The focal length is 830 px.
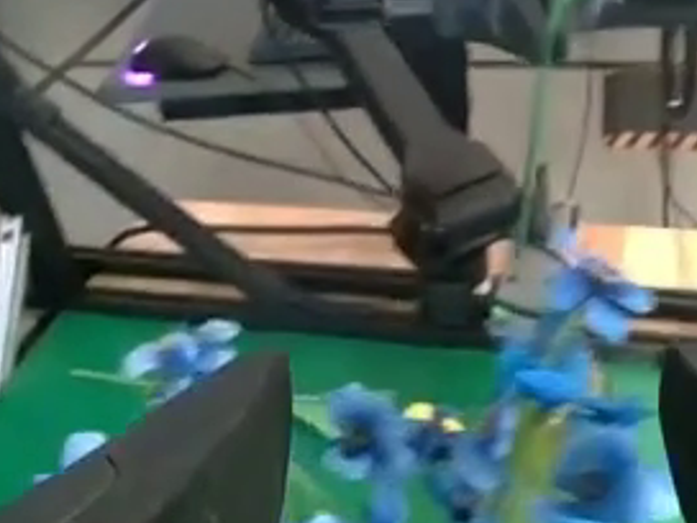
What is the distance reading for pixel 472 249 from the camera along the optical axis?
2.020 ft

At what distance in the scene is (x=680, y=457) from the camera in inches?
3.96

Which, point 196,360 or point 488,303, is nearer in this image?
point 196,360

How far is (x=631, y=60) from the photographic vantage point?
8.787 ft

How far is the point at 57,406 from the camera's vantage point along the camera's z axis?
689mm

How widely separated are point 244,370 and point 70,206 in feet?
2.463

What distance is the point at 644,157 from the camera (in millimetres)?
2316

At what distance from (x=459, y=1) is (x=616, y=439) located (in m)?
0.211

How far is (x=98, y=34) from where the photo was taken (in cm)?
333.4

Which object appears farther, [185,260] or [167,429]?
[185,260]

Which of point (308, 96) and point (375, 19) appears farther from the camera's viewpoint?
point (308, 96)

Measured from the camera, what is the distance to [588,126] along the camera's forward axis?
2.495m

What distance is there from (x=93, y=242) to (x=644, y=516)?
2.346ft

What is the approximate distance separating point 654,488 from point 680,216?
2140mm

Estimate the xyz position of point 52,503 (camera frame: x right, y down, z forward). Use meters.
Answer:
(-0.023, 0.019, 0.067)

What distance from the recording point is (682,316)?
2.203 ft

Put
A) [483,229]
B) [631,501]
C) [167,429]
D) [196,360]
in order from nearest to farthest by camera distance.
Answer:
1. [167,429]
2. [631,501]
3. [196,360]
4. [483,229]

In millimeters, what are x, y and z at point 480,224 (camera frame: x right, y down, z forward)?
(97, -27, 603)

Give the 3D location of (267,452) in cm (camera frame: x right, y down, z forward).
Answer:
(-0.9, 2.2, 9.7)

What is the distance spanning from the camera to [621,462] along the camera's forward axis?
0.214m

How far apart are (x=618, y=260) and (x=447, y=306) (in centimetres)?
19.3

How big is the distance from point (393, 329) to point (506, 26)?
0.385 metres

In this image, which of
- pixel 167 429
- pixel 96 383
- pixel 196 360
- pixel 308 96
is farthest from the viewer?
pixel 308 96
